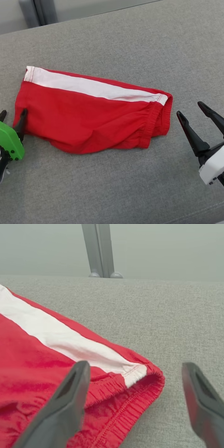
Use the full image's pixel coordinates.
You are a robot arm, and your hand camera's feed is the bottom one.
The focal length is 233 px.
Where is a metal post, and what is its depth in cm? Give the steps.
Pixel: (96, 226)
Edges: (82, 231), (109, 227)
Size in pixels = sqrt((109 - 82)^2 + (231 - 227)^2) = 27 px
True size: about 7.8 cm
Depth = focal length * true size / size in pixels = 233 * 7.8 / 27 = 67.3 cm
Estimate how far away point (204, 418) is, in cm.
7.9
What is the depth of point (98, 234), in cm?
65.3
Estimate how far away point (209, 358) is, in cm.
25.2
